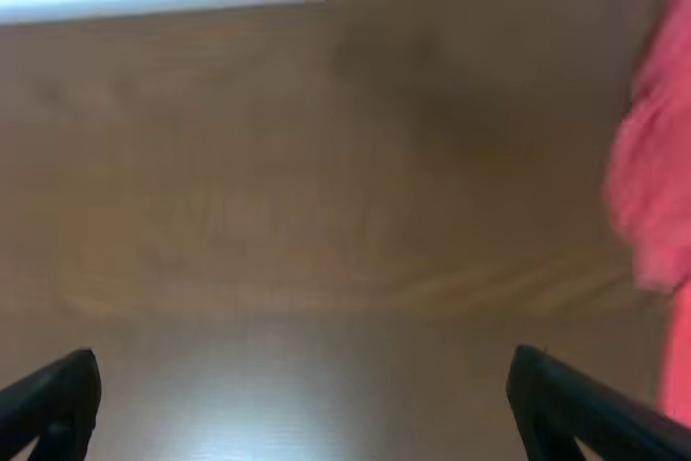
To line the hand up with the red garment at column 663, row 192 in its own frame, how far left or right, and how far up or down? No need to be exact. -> Go 33 cm to the right and 5 cm down.
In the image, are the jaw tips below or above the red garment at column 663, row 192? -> In the image, the jaw tips are below the red garment at column 663, row 192.
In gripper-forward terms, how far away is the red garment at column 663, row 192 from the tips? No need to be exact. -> Looks like 28 cm.
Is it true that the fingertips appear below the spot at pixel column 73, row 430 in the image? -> No.
